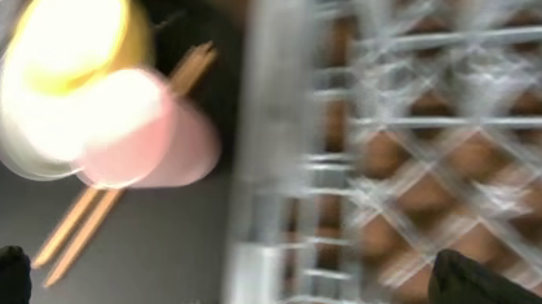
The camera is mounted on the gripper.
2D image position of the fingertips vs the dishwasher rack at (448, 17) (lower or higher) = lower
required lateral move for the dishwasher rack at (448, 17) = right
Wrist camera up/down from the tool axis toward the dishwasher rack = up
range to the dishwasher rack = 27 cm
